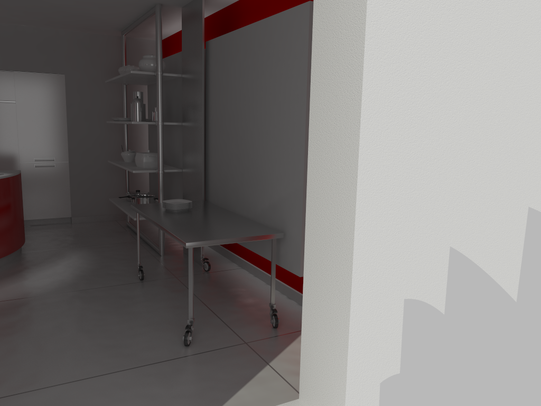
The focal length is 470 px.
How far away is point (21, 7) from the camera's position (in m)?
4.97

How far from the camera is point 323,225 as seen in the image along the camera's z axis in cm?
173

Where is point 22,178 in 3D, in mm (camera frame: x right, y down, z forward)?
(-3290, -326, 6214)

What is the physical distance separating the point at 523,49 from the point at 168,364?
8.01 ft

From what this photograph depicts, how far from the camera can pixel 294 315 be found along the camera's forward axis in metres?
3.57

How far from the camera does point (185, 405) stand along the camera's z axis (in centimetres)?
240

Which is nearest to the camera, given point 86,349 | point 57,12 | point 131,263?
point 86,349

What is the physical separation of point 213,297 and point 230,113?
158cm

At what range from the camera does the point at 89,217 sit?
668 cm

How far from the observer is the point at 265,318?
11.5 ft

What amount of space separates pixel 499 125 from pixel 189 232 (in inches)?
82.0

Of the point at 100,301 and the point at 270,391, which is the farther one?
the point at 100,301

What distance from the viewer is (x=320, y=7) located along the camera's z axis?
1667 millimetres

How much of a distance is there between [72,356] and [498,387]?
93.5 inches

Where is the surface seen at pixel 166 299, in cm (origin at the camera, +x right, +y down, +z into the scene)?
(-85, 79, 384)

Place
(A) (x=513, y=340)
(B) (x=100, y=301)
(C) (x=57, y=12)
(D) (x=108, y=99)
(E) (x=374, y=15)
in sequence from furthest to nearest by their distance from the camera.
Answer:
(D) (x=108, y=99)
(C) (x=57, y=12)
(B) (x=100, y=301)
(A) (x=513, y=340)
(E) (x=374, y=15)

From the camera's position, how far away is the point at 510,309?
2076 millimetres

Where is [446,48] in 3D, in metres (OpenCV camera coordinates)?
(0.62, -0.54, 1.65)

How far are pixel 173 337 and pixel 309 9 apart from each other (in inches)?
91.2

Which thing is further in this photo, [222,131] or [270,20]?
[222,131]

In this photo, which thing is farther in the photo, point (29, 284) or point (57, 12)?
point (57, 12)

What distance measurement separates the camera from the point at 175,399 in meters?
2.45

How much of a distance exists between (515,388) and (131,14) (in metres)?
4.98
